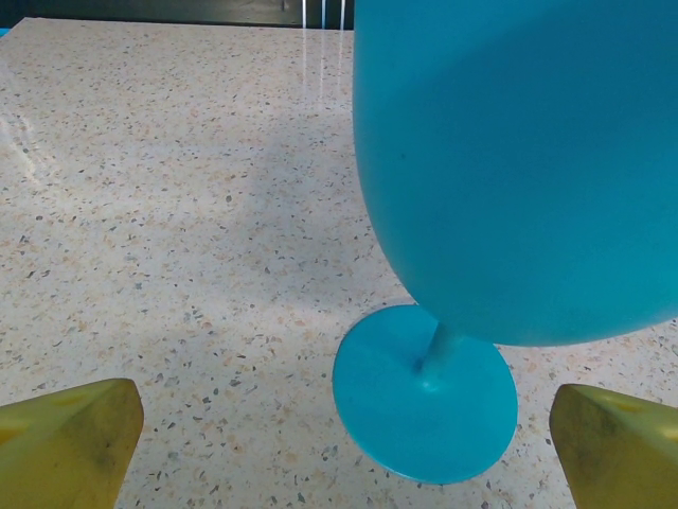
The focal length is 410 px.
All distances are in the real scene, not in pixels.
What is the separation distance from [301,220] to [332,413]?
0.106 metres

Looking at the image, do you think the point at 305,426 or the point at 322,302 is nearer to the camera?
the point at 305,426

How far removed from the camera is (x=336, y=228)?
224mm

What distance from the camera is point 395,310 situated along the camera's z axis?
0.620 feet

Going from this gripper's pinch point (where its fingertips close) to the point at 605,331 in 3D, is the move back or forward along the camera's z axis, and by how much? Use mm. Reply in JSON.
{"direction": "back", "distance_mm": 26}

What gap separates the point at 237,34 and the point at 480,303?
39.5 centimetres

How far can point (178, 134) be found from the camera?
10.81 inches

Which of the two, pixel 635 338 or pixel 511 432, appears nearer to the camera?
pixel 511 432

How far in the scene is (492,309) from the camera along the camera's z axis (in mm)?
71

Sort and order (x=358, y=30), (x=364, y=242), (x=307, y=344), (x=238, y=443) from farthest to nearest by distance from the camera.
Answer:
(x=364, y=242) → (x=307, y=344) → (x=238, y=443) → (x=358, y=30)

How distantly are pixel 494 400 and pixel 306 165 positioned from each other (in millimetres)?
169

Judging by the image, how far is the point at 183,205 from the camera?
23.0 cm

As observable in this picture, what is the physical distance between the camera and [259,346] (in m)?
0.176

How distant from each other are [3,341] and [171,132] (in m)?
0.161

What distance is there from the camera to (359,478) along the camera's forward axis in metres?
0.145

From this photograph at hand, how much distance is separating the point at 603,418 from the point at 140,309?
0.177m

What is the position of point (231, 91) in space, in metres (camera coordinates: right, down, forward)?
(-0.082, -0.124, 0.314)

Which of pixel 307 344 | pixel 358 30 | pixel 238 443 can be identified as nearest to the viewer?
pixel 358 30

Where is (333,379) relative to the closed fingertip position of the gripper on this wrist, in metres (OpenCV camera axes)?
(-0.004, 0.016, 0.074)

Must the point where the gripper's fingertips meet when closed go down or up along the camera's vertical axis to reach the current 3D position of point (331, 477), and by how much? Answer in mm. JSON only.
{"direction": "down", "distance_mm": 45}

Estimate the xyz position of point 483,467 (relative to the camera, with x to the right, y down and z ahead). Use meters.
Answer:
(0.052, 0.077, 0.148)

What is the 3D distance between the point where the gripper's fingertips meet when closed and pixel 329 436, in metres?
0.070

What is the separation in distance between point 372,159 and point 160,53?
36.1cm

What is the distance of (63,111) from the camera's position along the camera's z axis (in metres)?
0.286

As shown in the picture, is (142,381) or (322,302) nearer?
(142,381)

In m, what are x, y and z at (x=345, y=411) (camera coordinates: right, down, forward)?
(0.003, 0.061, 0.158)

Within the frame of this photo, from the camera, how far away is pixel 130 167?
0.250 metres
